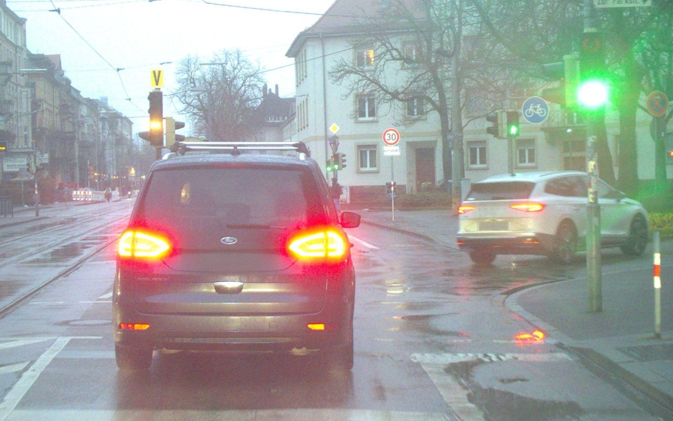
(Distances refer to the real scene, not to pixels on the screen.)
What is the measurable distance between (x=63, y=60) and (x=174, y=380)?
1843 cm

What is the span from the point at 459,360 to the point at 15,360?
12.3 feet

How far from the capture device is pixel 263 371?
9635 millimetres

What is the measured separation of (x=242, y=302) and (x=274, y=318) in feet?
0.83

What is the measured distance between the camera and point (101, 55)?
27.9 m

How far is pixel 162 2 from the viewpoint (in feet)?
108

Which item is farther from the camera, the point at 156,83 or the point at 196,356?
the point at 156,83

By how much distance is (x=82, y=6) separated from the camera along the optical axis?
2743 centimetres

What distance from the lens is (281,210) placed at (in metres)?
9.72

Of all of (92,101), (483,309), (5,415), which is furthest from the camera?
(92,101)

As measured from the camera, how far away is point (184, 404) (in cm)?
958

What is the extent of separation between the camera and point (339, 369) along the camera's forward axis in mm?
9842

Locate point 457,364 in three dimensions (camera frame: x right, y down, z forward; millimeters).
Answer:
(1016, 1284, 11676)

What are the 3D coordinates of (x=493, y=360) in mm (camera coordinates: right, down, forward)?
(1366, 1297, 12103)

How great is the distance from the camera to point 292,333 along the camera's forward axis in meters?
9.60

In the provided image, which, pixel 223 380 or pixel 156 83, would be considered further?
pixel 156 83

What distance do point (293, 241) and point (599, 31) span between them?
98.7 ft

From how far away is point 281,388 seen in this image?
32.4 feet

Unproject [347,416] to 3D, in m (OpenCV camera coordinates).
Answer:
(0.07, 1.35, 9.18)

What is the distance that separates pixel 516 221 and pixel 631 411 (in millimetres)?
13416

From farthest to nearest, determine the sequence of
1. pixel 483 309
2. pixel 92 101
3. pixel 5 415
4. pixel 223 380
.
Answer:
1. pixel 92 101
2. pixel 483 309
3. pixel 223 380
4. pixel 5 415

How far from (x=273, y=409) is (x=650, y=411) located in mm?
2639
